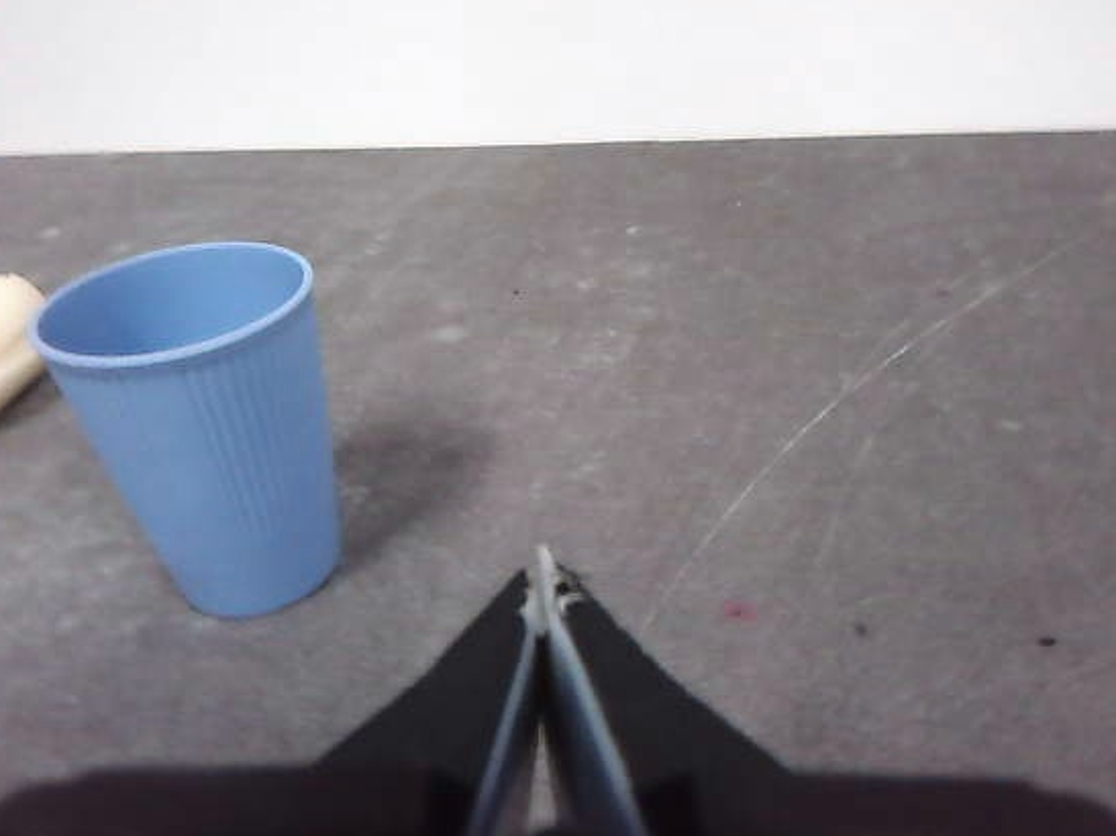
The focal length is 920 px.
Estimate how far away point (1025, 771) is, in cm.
24.2
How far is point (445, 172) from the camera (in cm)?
71.3
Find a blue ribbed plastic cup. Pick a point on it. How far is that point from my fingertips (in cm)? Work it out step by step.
Where the fingertips would meet: at (543, 592), depth ≈ 13.4 cm
Blue ribbed plastic cup: at (182, 351), depth ≈ 25.0 cm
Ahead = object depth - fingertip depth = 25.0 - 13.4 = 11.6 cm
Right of the fingertips ≈ -9.8 cm
Down from the fingertips ≈ -4.3 cm
Straight-line distance = sqrt(ahead^2 + right^2 + down^2) = sqrt(11.6^2 + (-9.8)^2 + (-4.3)^2) = 15.8 cm
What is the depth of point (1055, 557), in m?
0.306
